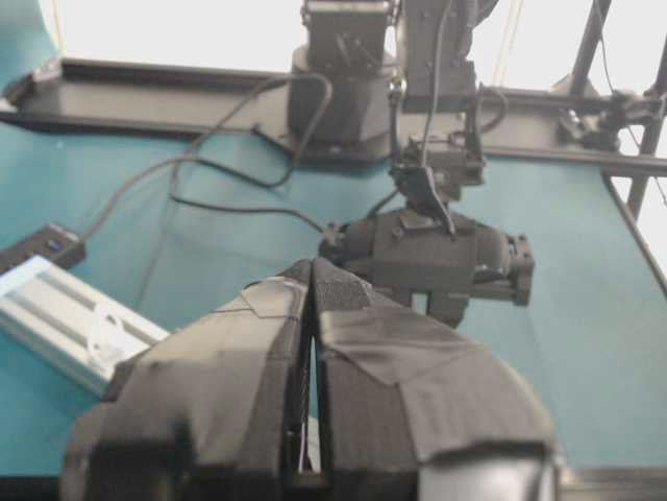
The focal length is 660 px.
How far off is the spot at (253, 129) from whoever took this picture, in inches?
The spot at (253, 129) sits about 31.2 inches away.
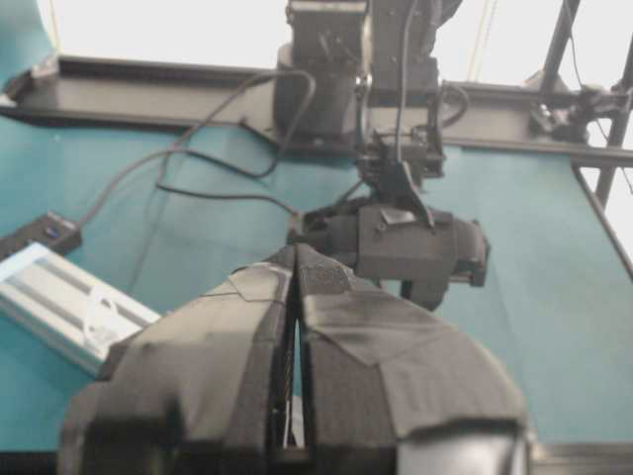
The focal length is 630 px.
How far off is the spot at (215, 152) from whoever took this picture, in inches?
The spot at (215, 152) sits about 29.5 inches away.
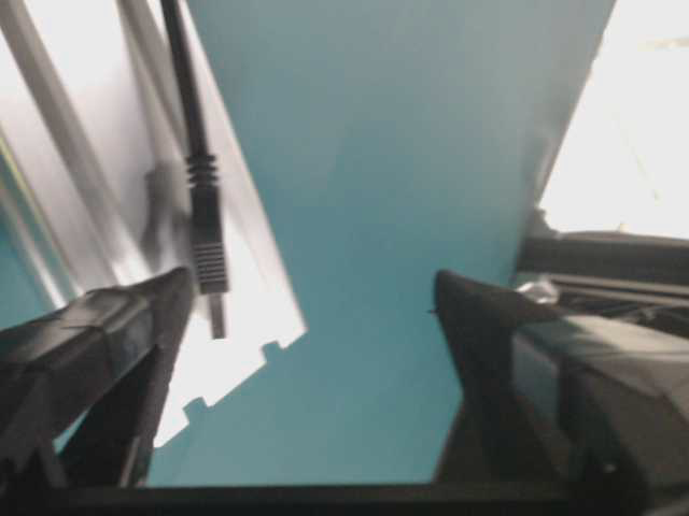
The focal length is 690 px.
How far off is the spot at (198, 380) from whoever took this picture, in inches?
The spot at (198, 380) sits about 7.8 inches away.
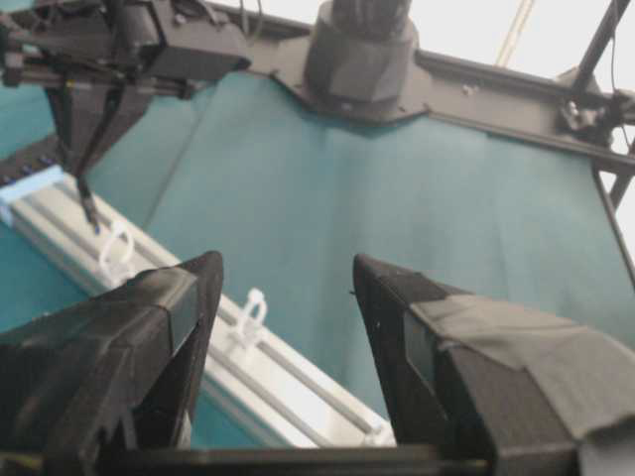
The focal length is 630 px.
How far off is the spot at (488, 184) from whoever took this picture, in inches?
The spot at (488, 184) sits about 27.7 inches away.
